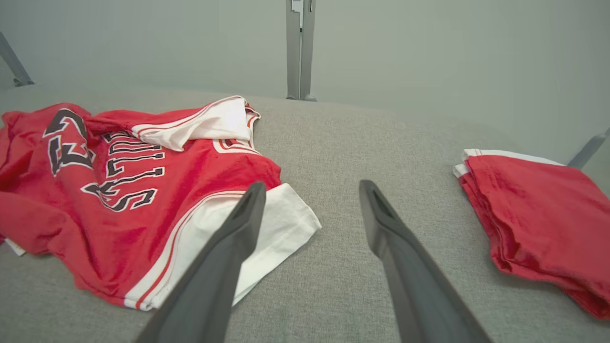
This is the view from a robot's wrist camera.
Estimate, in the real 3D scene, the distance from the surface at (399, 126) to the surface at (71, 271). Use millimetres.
413 mm.
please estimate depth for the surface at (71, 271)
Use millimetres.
166 mm.
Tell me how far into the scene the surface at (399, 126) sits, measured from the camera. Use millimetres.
376 mm.
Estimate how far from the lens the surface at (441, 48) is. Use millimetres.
623 mm.
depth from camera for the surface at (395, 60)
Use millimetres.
659 mm.
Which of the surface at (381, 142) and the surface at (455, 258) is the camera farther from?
The surface at (381, 142).
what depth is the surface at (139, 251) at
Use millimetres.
189 mm.
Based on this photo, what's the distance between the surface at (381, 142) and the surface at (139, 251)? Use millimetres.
304 mm.
